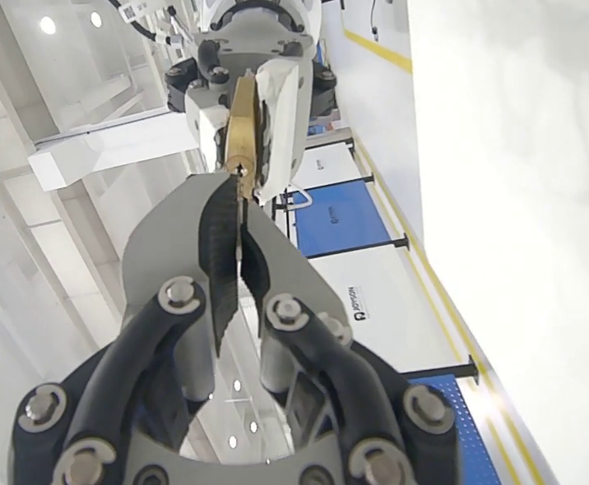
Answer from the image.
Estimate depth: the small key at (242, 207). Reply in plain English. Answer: As far as I can tell, the small key at (242, 207) is 4.9 in from the camera.
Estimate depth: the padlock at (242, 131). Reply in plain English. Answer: As far as I can tell, the padlock at (242, 131) is 5.8 in from the camera.
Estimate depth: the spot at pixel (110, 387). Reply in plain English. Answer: As far as I can tell, the spot at pixel (110, 387) is 2.7 in from the camera.
